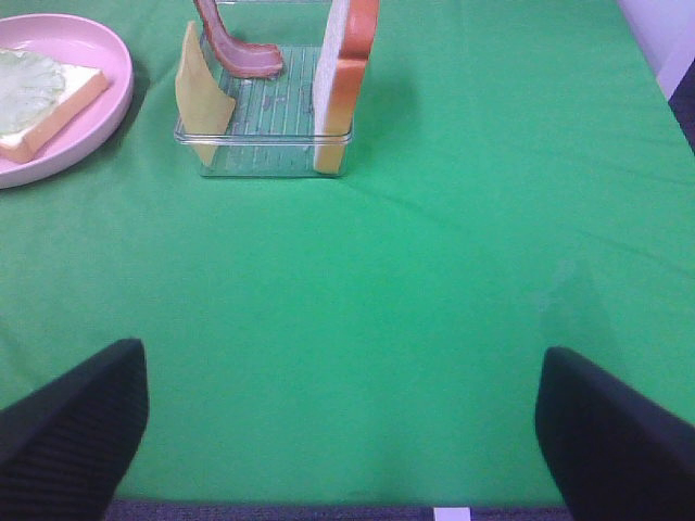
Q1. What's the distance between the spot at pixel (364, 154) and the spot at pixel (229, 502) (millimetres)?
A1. Around 271 mm, point to point.

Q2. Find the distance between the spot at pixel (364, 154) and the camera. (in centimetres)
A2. 44.7 cm, roughly.

